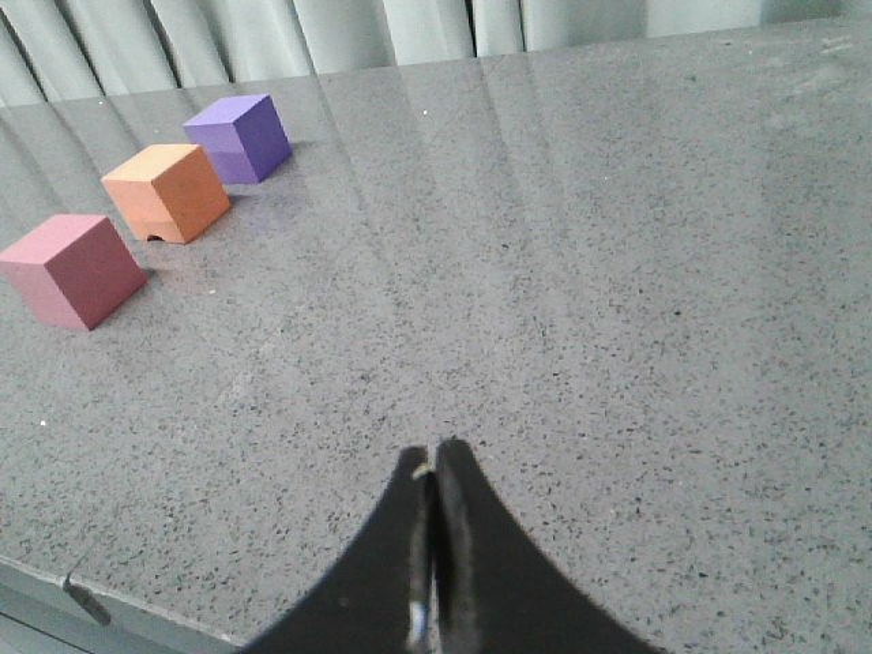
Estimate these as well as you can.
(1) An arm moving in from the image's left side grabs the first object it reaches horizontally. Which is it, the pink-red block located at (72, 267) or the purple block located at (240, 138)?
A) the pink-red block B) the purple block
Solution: A
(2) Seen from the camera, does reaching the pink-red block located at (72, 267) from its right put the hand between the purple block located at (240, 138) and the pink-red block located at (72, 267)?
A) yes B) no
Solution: A
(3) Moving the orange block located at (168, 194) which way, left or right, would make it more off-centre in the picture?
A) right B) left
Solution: B
